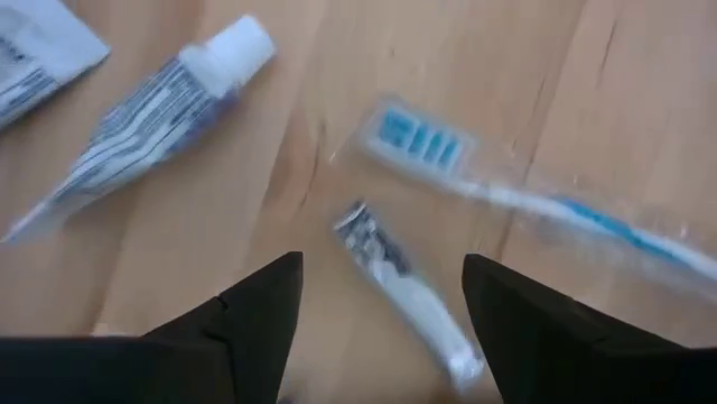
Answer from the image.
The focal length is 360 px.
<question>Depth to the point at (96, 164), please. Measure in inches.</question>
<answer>~4.2 in</answer>
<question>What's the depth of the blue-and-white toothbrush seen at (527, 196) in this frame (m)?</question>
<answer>~0.135 m</answer>
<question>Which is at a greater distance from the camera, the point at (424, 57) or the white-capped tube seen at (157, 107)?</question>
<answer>the point at (424, 57)</answer>
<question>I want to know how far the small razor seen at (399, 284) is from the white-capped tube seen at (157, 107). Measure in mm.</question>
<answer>~97 mm</answer>
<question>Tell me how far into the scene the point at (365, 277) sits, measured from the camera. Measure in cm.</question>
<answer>~13.6 cm</answer>
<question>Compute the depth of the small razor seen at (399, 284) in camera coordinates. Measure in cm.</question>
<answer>~12.5 cm</answer>
